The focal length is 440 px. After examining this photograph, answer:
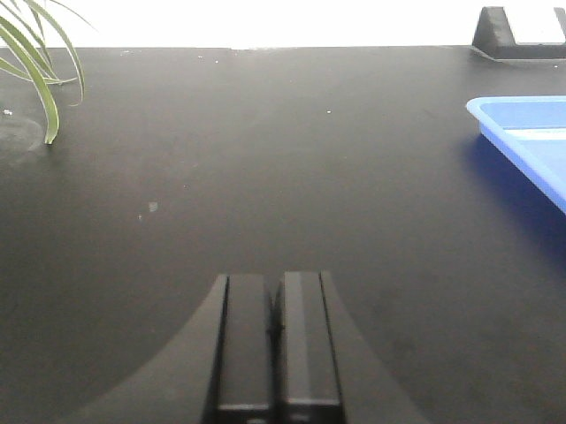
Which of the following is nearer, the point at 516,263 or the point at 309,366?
the point at 309,366

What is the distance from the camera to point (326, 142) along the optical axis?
0.483 metres

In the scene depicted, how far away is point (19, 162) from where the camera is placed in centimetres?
43.9

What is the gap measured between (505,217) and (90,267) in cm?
33.2

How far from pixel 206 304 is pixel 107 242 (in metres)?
0.264

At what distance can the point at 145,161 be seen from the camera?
44.5 cm

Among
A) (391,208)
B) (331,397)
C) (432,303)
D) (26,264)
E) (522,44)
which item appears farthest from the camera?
(522,44)

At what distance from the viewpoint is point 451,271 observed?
1.037 ft

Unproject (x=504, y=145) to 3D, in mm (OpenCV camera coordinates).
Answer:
(228, -47, 434)

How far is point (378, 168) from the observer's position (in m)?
0.437

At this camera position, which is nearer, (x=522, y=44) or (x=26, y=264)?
(x=26, y=264)

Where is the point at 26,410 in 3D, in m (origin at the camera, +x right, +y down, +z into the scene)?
(-0.129, 0.114, 0.228)

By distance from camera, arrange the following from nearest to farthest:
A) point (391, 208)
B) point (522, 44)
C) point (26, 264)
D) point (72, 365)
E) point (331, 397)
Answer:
point (331, 397), point (72, 365), point (26, 264), point (391, 208), point (522, 44)

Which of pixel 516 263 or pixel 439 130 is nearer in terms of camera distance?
pixel 516 263

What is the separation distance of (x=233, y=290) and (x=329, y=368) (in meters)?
0.033

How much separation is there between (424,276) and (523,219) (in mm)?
122

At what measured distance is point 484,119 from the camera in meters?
0.471

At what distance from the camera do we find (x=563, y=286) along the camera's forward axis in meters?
0.304

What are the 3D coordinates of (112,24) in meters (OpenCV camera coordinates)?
(-0.280, -0.294, 0.767)

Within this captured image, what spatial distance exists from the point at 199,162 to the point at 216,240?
0.125 metres

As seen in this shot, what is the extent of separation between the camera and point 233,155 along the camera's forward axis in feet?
1.501

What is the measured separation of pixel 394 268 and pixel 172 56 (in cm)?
57.4

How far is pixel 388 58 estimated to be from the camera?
0.738 meters
